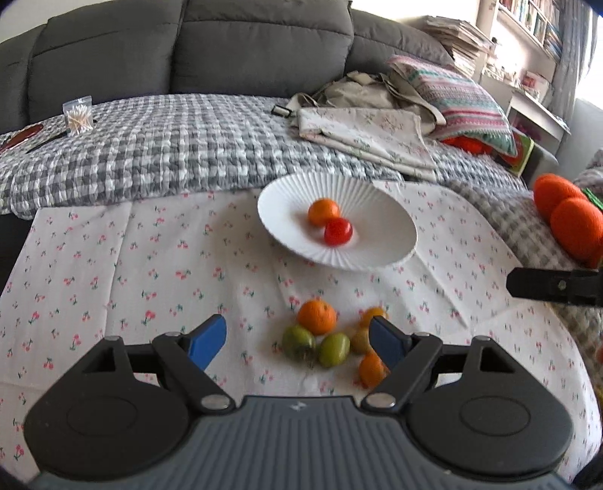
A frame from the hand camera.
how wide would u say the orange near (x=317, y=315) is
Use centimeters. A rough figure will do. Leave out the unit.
4
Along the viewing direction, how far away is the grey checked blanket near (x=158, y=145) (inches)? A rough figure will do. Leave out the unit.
16
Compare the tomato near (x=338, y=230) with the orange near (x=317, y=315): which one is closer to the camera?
orange
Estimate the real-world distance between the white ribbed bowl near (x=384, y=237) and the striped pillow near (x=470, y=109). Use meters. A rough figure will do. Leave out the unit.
0.57
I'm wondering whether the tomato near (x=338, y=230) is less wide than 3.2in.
Yes.
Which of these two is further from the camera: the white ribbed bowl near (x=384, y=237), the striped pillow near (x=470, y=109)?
striped pillow
